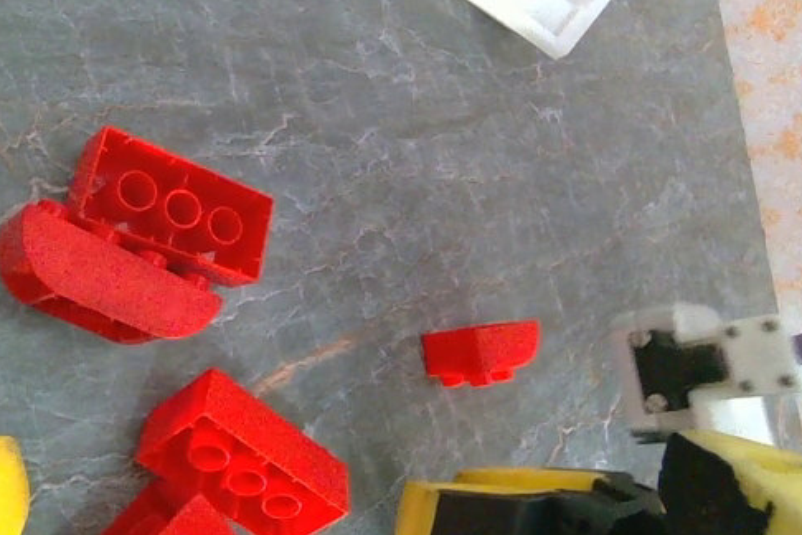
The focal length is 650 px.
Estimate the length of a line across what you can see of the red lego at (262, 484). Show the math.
Real size ≈ 6.7 cm
Edge pixels: (157, 406), (319, 527)
Size in pixels = √((319 − 157)² + (527 − 406)²) = 202 px
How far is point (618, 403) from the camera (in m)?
0.39
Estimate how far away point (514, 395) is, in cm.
33.2
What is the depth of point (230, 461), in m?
0.20
